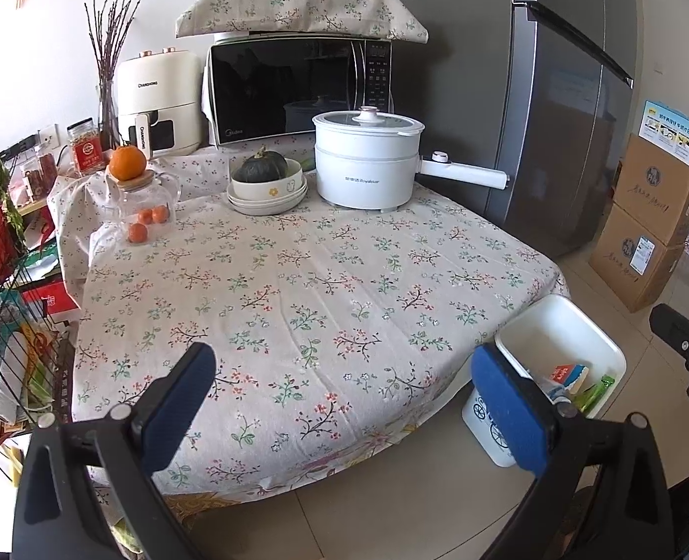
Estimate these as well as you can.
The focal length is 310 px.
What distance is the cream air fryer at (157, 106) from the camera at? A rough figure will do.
55 cm
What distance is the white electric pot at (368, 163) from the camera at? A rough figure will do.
54 cm
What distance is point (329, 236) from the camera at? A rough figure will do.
55 cm
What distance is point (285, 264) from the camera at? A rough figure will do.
48 cm
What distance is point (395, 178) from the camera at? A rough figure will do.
57 cm
